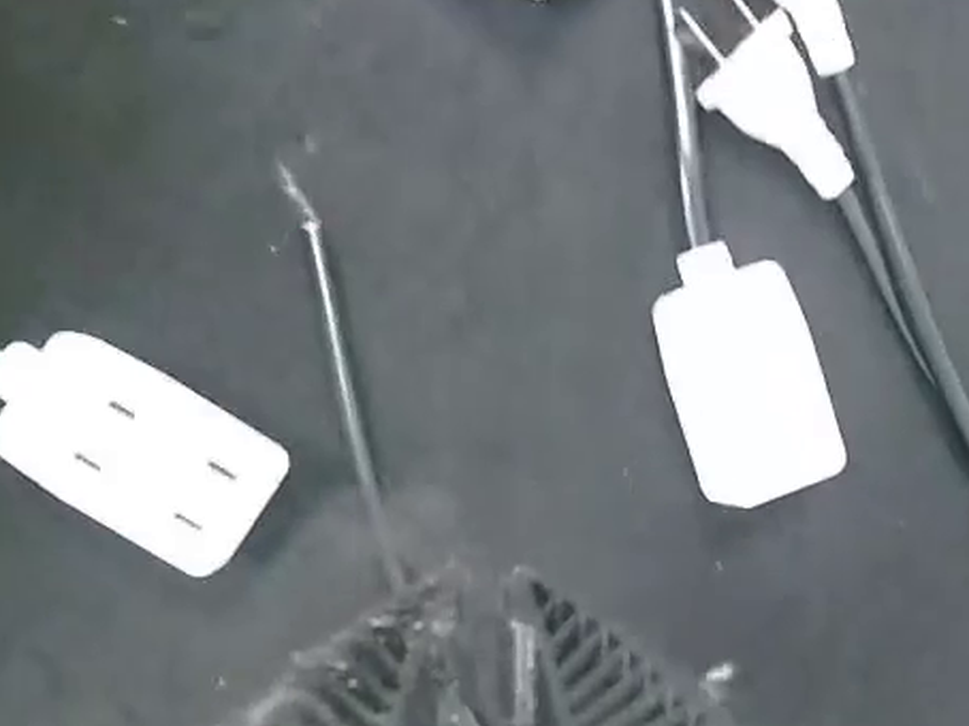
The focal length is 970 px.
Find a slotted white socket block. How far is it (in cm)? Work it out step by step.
Pixel: (133, 449)
Edge pixels: (83, 513), (166, 376)
Size in pixels = √((166 - 83)² + (513 - 376)²) = 160 px
Real size ≈ 3.1 cm
Distance from the camera = focal length × real size / size in pixels = 970 × 3.1 / 160 = 18.8 cm
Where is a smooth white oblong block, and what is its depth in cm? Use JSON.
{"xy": [745, 379], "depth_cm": 21.9}
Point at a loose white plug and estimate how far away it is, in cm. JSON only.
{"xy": [771, 90], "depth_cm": 21.6}
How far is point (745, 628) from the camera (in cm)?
24.1
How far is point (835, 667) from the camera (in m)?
0.247
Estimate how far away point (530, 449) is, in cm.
22.4
